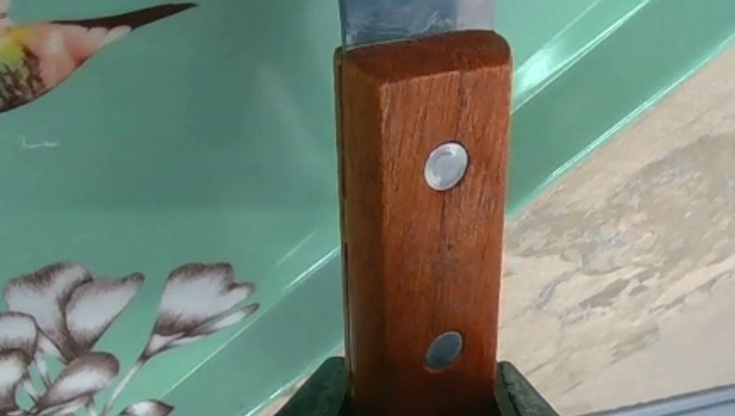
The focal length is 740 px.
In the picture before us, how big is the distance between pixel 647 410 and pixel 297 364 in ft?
0.896

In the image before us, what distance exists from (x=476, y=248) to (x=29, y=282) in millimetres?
98

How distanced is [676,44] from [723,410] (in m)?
0.383

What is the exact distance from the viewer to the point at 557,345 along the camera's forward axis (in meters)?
0.295

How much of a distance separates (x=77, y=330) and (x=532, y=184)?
11.8 cm

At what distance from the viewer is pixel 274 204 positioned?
0.166 meters

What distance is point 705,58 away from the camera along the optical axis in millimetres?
189

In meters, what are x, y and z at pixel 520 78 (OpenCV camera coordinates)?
(0.035, -0.030, 0.170)

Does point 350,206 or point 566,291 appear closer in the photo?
point 350,206

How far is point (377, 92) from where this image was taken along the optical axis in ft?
0.284

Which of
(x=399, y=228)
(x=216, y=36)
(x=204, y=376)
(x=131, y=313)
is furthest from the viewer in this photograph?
(x=204, y=376)

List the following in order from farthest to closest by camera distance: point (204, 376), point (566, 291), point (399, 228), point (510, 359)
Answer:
point (510, 359), point (566, 291), point (204, 376), point (399, 228)

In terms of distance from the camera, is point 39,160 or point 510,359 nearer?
point 39,160

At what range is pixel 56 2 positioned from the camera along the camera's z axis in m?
0.116

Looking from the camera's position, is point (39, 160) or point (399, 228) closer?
point (399, 228)

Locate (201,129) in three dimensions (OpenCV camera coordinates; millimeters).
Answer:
(-31, -14, 143)

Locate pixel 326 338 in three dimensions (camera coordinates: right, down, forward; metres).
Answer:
(-0.011, 0.038, 0.211)

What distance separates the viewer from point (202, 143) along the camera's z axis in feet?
0.478

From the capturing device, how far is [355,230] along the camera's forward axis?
9.8cm

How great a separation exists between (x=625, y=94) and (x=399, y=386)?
11.8 centimetres

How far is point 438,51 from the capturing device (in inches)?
3.59

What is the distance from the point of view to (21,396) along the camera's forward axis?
0.577 feet

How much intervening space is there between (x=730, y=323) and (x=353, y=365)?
0.323 meters
